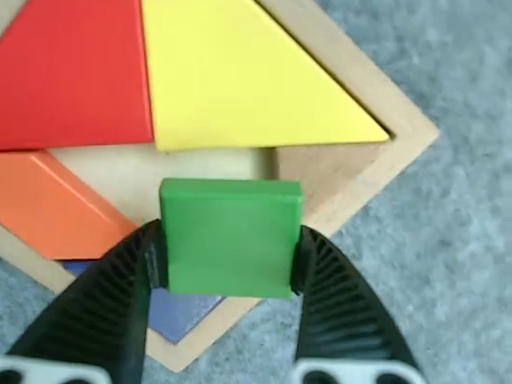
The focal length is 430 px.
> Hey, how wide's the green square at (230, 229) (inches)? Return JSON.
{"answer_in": 1.3}
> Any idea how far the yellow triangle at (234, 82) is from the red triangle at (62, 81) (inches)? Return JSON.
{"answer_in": 1.9}
